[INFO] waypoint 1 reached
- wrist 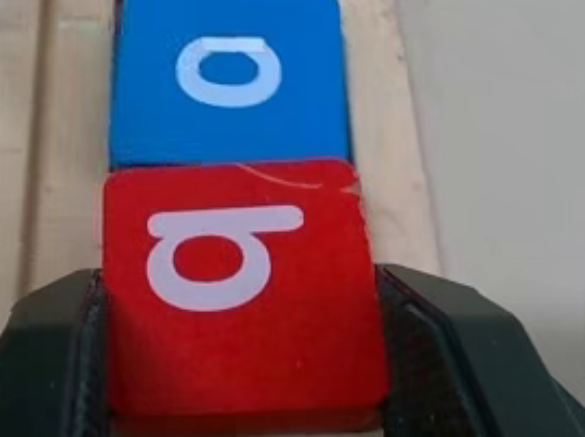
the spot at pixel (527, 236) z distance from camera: 4.6 inches.
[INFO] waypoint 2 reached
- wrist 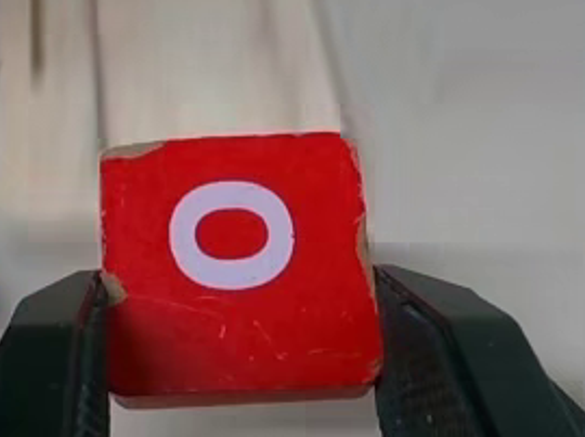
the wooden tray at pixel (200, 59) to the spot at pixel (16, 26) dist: 1.4 inches.
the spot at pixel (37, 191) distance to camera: 5.4 inches.
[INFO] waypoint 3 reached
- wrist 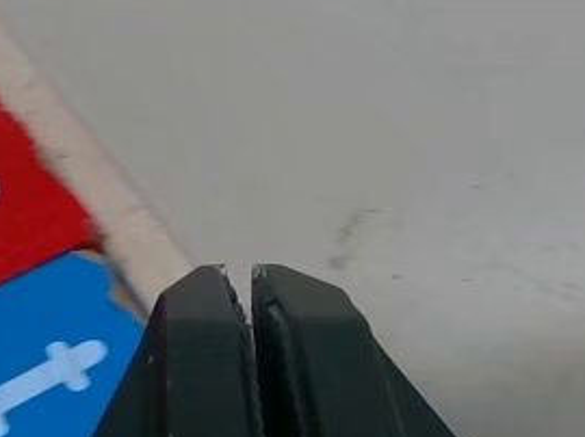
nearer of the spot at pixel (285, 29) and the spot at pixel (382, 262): The spot at pixel (382, 262).
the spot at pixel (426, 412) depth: 3.0 inches.
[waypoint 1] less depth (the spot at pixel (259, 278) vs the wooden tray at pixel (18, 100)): The spot at pixel (259, 278).
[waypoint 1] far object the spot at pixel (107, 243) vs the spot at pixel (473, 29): The spot at pixel (473, 29).
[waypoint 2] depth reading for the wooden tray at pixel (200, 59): 5.9 inches.
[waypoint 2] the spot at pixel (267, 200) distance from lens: 3.9 inches.
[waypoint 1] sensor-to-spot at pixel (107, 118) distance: 4.5 inches.
